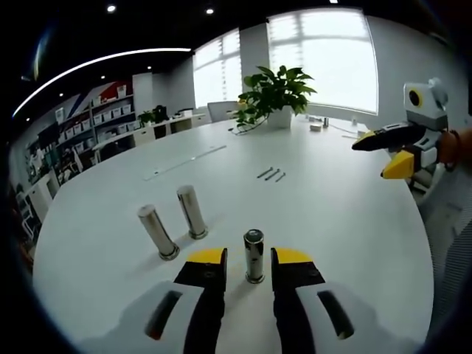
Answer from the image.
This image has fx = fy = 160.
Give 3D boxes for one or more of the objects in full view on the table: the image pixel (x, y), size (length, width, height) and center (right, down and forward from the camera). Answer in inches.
- silver metal cylinder: [253, 239]; [0.6, 0.5, 2.6]; [0.5, 2.7, 4.4] in

